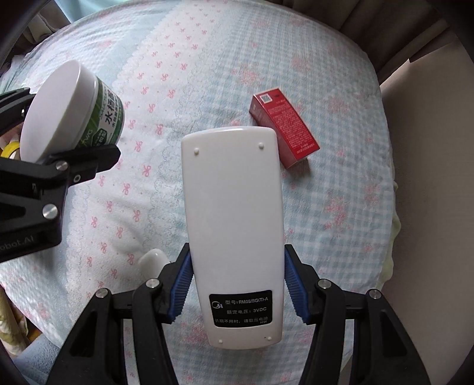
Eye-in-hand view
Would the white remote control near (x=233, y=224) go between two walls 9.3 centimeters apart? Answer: yes
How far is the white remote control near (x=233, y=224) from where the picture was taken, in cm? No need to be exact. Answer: about 10 centimeters
